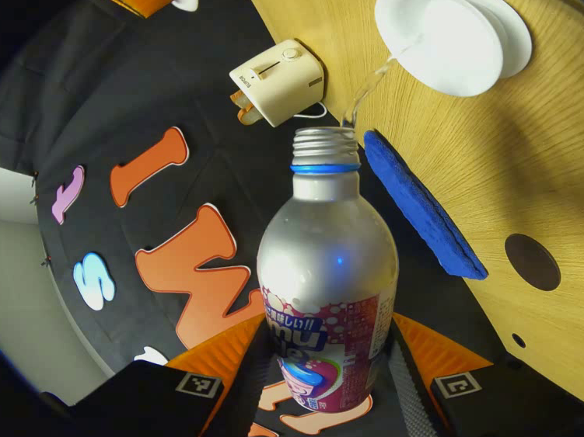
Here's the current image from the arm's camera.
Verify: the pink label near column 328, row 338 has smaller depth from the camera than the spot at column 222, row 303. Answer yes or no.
Yes
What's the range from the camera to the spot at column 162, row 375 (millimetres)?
Around 68 mm
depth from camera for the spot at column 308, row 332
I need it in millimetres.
Around 89 mm
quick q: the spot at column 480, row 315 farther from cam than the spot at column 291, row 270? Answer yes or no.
Yes
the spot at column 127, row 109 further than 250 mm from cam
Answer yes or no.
Yes
